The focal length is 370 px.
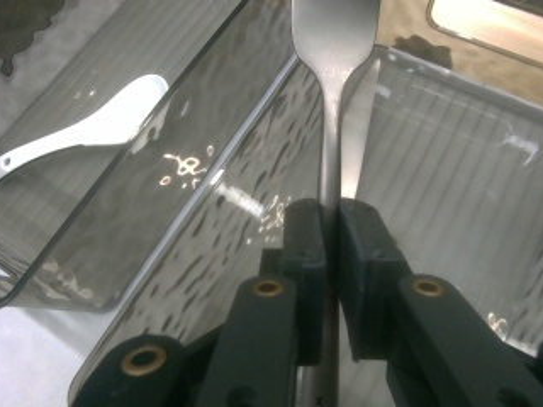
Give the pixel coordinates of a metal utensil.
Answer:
(331,51)

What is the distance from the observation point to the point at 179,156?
20.1 centimetres

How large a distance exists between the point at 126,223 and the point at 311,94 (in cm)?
11.8

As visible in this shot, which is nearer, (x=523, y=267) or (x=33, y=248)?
(x=523, y=267)

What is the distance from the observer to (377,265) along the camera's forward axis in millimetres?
66

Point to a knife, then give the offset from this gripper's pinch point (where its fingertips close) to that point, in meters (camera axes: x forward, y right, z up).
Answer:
(363, 128), offset (0.126, 0.045, 0.056)

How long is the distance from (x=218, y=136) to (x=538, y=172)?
0.643 ft

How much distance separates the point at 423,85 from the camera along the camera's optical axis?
24.2cm

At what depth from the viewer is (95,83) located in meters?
0.277

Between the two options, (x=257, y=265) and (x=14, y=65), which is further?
(x=14, y=65)

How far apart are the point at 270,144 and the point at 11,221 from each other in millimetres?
184

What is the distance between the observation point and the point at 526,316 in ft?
0.573

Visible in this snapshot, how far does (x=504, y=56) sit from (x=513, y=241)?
0.364 ft

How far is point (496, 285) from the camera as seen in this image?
7.64 inches

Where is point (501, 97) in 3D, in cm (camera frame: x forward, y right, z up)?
(23.1, 15.1, 7.0)

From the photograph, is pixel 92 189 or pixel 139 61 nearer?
pixel 92 189

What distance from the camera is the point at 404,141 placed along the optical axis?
0.758 ft

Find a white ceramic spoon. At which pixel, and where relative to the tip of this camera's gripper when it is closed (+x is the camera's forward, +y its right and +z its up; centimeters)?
[80, 131], offset (13.4, -13.9, 5.3)

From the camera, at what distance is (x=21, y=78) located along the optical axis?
26.4 cm

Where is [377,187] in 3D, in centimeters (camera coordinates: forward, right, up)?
(22.3, 6.5, 1.0)
